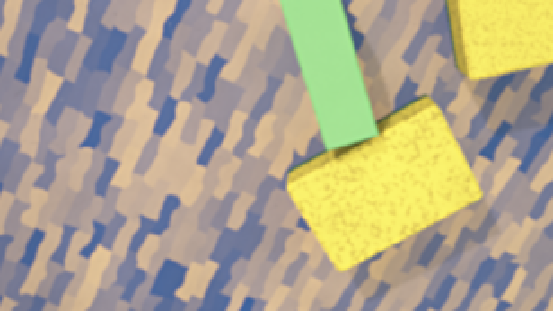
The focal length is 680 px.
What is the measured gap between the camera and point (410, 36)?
15.64 inches

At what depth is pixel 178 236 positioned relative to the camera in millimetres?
437

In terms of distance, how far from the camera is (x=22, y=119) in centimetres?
42.1

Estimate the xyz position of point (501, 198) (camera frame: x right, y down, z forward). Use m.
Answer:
(0.144, 0.027, 0.422)

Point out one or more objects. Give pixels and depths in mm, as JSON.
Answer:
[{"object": "sponge", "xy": [383, 184], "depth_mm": 387}, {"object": "block", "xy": [329, 63], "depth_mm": 359}]

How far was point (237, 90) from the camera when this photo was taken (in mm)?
410

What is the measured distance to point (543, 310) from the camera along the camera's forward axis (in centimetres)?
44.3

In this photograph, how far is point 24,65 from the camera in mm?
412

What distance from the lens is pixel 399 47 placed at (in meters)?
0.399

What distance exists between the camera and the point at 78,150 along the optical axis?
42.4 cm
